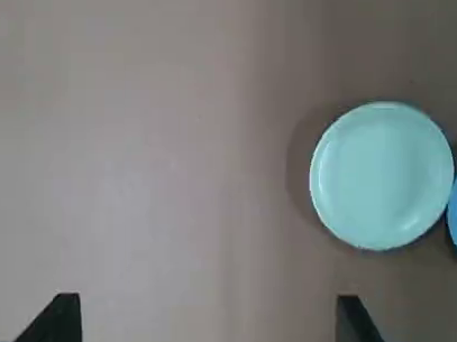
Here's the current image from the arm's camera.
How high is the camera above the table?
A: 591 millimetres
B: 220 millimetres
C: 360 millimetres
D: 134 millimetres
A: 591 millimetres
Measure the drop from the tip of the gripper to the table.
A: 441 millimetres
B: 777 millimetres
A: 441 millimetres
